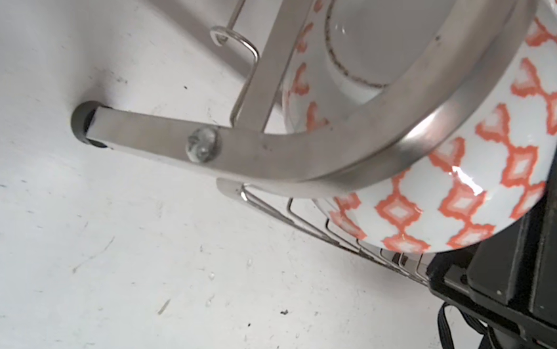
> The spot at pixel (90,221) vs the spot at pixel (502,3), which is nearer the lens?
The spot at pixel (502,3)
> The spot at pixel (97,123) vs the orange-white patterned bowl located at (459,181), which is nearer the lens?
The orange-white patterned bowl located at (459,181)
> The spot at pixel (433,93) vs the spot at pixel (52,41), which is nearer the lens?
The spot at pixel (433,93)
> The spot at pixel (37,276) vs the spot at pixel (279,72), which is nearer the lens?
The spot at pixel (279,72)
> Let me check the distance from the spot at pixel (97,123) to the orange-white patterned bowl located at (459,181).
Around 12.8 cm
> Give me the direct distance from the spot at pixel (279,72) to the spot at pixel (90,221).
Around 10.8 cm
